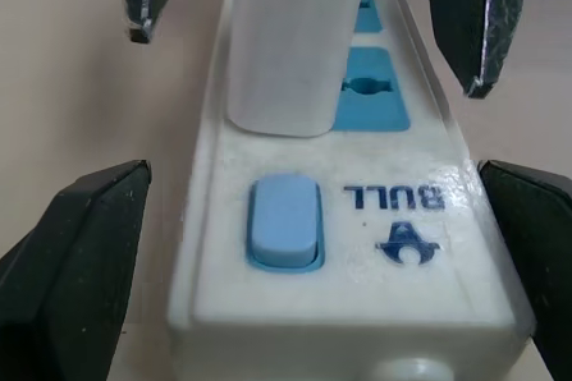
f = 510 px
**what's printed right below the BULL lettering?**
a dark blue bull-head logo

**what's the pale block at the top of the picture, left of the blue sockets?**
It's a whitish, translucent block with rounded corners, standing on the power strip.

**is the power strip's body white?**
yes, it's white

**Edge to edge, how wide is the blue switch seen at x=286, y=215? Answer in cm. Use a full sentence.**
A grasp on the blue switch seen at x=286, y=215 requires a jaw opening of about 1.3 cm.

